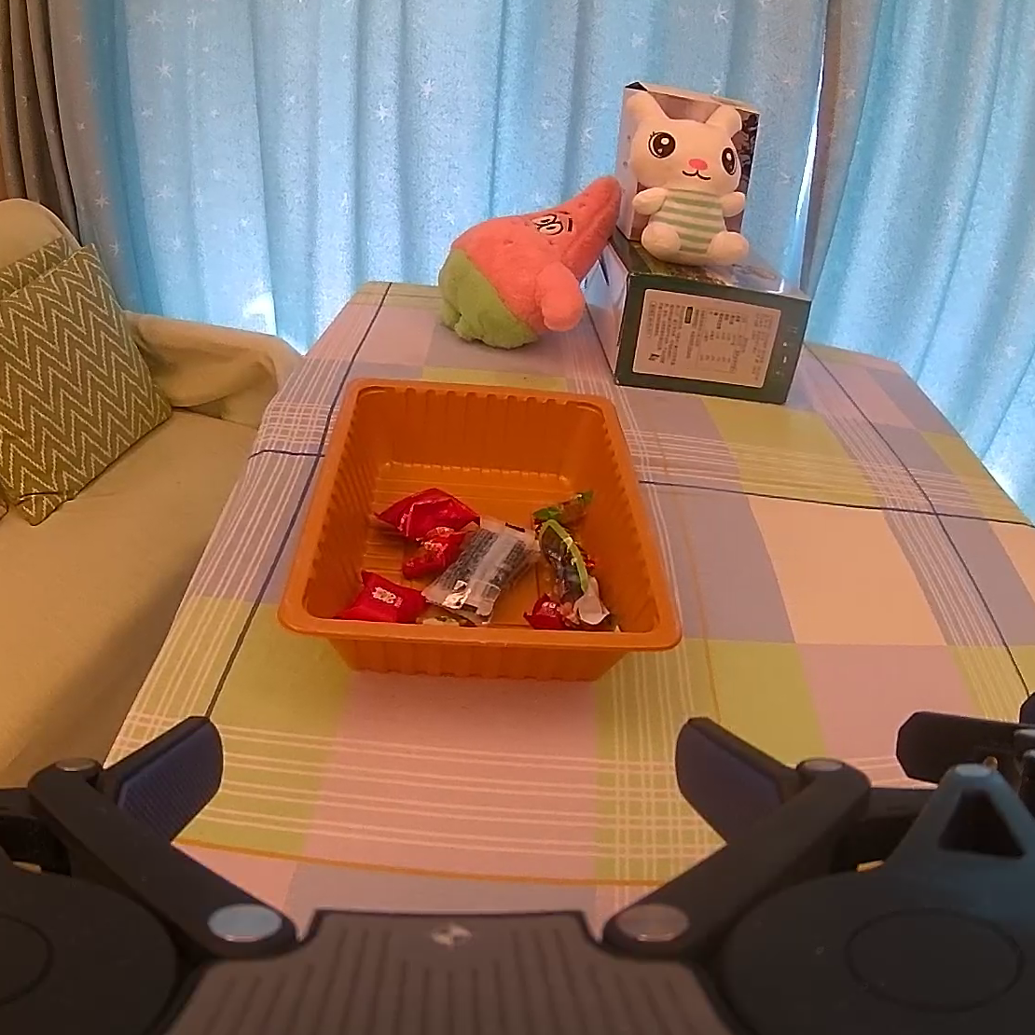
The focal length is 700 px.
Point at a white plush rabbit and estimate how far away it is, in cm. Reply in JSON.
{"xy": [688, 165], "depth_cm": 59.2}
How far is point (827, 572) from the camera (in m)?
0.506
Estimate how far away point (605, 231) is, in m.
0.733
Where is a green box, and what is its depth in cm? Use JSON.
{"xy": [713, 329], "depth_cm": 66.6}
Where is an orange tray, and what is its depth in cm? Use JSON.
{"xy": [506, 451], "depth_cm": 57.1}
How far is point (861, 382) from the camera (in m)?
0.787
